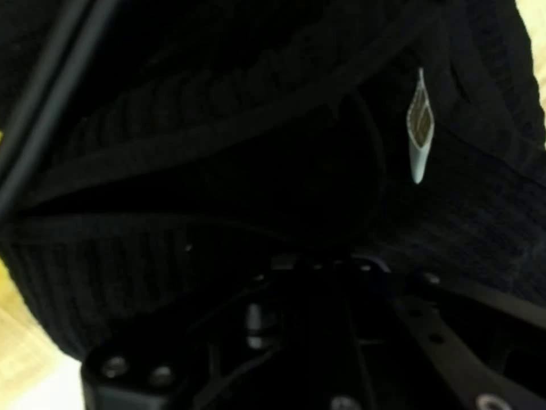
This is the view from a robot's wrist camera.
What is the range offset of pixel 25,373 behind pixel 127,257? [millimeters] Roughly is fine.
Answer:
41
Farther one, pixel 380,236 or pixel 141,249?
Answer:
pixel 380,236
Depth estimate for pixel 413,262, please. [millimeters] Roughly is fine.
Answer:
155
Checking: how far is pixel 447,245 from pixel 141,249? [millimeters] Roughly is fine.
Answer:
108
